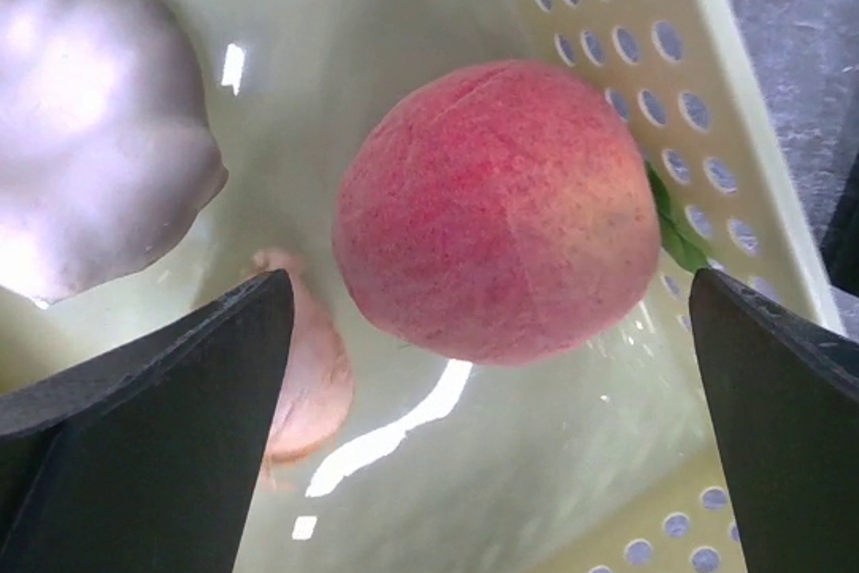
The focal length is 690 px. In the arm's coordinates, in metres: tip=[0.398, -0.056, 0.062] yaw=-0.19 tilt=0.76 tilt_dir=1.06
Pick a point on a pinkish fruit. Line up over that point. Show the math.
Pinkish fruit: at (496, 240)
Where the gripper would land: (491, 287)
Gap right in the image ≈ -0.006 m
Gap up in the image ≈ 0.017 m
Image right, in the arm's axes = (cos(yaw), sin(yaw)) = (cos(-0.19), sin(-0.19)) = (0.982, -0.189)
Image up, in the arm's axes = (-sin(yaw), cos(yaw)) = (0.189, 0.982)
Move = gap right × image right + gap up × image up = -0.006 × (0.982, -0.189) + 0.017 × (0.189, 0.982) = (-0.003, 0.018) m
New position = tip + move = (0.398, -0.056) + (-0.003, 0.018) = (0.395, -0.038) m
Length of the move = √((-0.003)² + 0.018²) = 0.018 m
Already lined up (within 0.02 m)? 0.018 < 0.02, so yes
